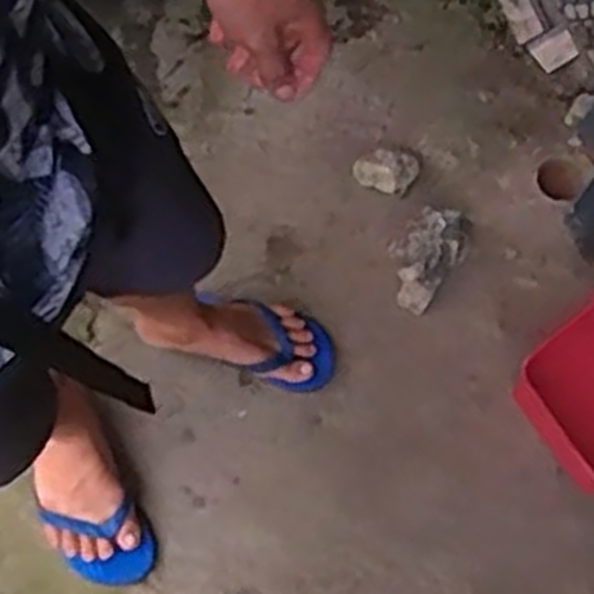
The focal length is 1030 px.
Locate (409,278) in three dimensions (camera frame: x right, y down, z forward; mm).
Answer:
(155, -27, 1410)

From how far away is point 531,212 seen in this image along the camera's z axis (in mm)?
1476

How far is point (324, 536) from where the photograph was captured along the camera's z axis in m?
1.358

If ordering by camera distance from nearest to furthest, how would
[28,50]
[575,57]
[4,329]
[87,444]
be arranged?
[28,50]
[4,329]
[87,444]
[575,57]

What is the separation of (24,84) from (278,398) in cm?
96.9

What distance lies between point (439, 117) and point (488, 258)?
23.2 centimetres

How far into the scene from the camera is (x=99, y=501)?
4.308 feet

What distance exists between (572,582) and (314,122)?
722mm

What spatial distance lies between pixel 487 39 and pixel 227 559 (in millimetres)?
850

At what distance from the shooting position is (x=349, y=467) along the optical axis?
137.9cm

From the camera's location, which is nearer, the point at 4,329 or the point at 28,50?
the point at 28,50

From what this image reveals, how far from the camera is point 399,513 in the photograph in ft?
4.475

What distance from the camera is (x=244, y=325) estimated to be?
1368 millimetres

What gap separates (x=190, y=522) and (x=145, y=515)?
0.056 metres

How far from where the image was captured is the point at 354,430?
1.395 metres

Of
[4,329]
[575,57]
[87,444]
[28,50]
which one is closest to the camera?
[28,50]

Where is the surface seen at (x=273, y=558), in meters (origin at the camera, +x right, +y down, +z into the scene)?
(-0.026, 0.325, 1.349)

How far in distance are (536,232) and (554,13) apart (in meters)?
0.354

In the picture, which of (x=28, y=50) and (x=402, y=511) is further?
(x=402, y=511)

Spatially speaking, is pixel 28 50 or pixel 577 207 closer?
pixel 28 50

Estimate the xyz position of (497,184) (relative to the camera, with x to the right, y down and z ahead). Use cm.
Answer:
(29.6, -16.5, 149.2)

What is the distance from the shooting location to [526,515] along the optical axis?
1.374m

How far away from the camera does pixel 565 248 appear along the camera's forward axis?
1459 millimetres
